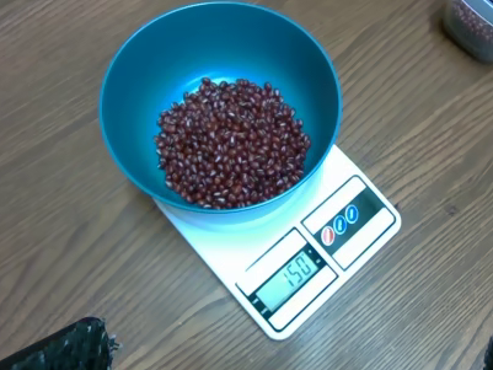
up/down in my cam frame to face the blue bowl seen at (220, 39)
Up
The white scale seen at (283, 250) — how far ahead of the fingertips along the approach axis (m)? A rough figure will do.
0.21 m
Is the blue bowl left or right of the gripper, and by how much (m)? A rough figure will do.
0.07 m left
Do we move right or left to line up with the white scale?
Left
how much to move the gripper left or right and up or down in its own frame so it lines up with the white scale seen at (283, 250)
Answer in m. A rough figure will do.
0.02 m left, 0.11 m down
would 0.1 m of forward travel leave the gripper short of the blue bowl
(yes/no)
Yes
